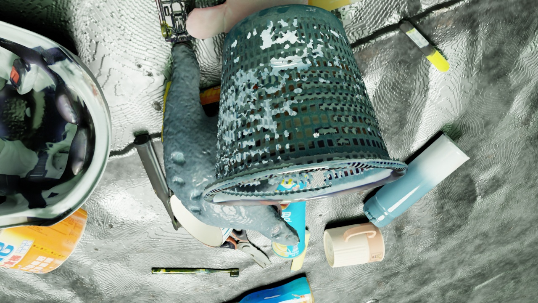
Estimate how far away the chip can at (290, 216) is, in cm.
70.7
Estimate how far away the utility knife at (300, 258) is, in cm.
84.2
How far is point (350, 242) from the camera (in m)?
0.756
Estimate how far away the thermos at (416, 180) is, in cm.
74.3
